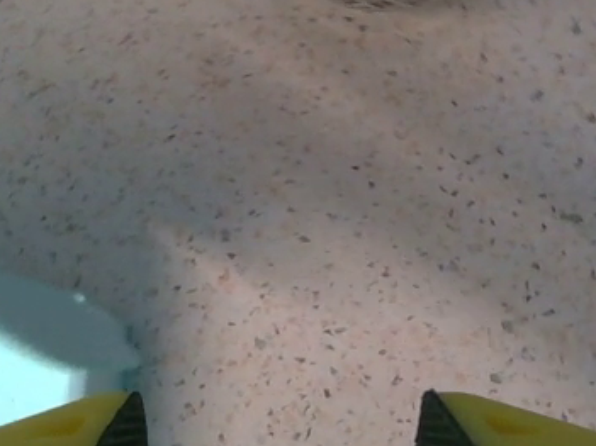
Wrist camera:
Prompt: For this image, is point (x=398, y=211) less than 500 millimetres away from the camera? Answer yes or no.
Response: Yes.

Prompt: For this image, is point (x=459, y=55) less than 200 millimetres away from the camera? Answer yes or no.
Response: No.

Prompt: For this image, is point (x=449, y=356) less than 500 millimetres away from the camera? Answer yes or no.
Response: Yes.

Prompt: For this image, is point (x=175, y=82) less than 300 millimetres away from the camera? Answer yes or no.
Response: Yes.

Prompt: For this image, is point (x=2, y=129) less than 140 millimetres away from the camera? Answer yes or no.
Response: No.

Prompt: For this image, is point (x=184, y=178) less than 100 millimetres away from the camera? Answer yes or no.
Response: No.

